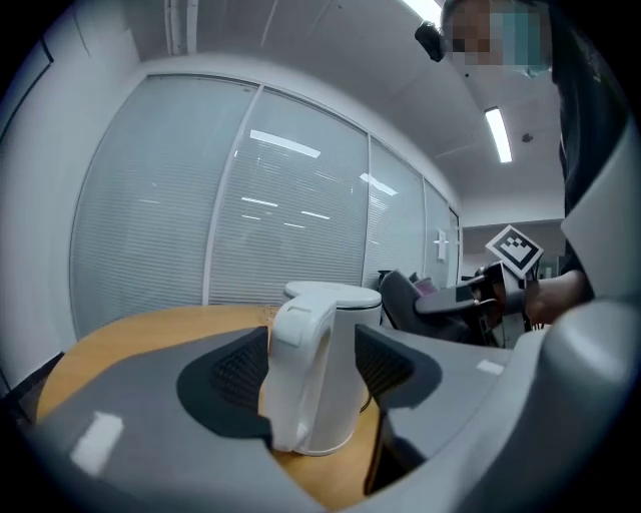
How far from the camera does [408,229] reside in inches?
61.27

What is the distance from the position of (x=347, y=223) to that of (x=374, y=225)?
30.3cm

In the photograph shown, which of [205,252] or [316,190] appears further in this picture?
[316,190]

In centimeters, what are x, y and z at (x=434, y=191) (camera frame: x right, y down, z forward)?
(184.7, -101.1, 198.7)

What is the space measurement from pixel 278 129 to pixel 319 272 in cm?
108.1

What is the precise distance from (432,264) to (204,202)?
2586 millimetres

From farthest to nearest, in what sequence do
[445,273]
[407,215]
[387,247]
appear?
[445,273], [407,215], [387,247]

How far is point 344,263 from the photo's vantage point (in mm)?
1139

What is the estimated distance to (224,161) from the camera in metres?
0.743

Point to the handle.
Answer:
[293,373]

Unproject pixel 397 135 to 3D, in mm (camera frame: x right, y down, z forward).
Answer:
(1023, -1567, 1556)

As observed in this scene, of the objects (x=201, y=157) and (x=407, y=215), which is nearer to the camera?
(x=201, y=157)

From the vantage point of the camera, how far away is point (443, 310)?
158 mm

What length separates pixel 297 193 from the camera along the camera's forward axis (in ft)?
3.178

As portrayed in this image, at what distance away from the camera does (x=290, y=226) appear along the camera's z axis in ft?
3.116

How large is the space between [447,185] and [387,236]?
8.093 ft

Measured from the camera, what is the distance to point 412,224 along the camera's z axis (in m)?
1.603

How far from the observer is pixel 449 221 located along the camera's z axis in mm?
2310
